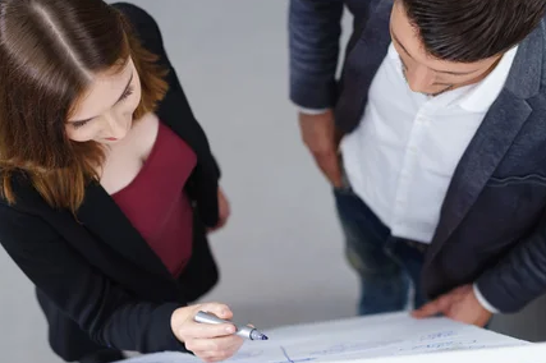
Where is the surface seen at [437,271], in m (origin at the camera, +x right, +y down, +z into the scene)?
(0.27, 0.15, 1.28)

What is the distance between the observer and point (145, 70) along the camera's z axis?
3.26 ft

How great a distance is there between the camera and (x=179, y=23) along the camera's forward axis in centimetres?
204

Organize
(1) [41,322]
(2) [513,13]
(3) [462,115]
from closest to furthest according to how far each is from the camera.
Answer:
1. (2) [513,13]
2. (3) [462,115]
3. (1) [41,322]

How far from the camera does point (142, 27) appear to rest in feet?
3.38

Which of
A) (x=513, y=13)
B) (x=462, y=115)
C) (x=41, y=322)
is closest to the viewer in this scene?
(x=513, y=13)

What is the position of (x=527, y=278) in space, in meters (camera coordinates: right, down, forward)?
(0.38, 0.15, 1.17)

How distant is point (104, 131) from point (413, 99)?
40 centimetres

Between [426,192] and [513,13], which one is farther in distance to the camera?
[426,192]

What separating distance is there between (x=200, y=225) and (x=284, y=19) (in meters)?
0.91

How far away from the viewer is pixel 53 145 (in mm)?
881

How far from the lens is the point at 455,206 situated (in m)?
1.06

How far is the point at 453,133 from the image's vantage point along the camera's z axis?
3.29 feet

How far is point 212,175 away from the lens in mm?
1182

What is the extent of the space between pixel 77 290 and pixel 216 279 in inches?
17.6

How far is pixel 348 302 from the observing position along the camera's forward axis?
6.12ft

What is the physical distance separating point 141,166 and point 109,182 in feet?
0.18

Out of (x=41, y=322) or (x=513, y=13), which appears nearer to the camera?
(x=513, y=13)

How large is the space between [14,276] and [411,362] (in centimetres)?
138

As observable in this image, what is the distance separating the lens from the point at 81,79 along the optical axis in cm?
83

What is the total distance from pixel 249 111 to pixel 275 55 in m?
0.17

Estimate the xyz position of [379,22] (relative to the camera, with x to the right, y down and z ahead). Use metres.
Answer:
(0.14, -0.21, 1.01)
